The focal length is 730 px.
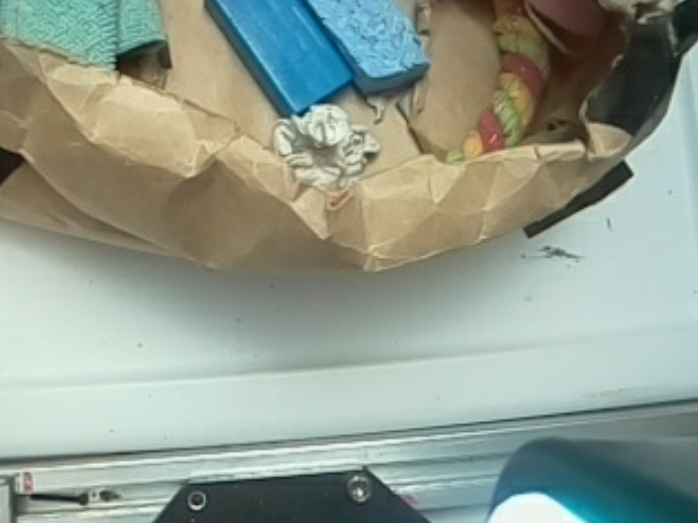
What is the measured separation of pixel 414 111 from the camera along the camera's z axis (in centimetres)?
30.0

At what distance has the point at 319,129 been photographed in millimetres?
288

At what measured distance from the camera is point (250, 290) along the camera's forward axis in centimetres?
29.1

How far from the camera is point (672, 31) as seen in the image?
0.655 ft

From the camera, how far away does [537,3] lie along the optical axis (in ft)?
0.927

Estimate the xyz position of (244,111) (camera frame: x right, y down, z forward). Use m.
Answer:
(-0.041, -0.060, 0.291)

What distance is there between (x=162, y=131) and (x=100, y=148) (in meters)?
0.016

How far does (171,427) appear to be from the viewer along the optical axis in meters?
0.281

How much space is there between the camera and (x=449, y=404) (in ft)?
0.997

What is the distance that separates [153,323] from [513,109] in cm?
15.9

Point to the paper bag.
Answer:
[186,182]

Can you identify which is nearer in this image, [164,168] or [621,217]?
[164,168]

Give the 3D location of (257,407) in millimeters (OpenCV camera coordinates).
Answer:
(-35, 58, 289)

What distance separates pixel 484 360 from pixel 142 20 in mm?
188

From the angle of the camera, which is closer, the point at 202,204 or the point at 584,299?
the point at 202,204

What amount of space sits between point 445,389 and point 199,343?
0.099m

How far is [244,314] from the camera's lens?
290 mm
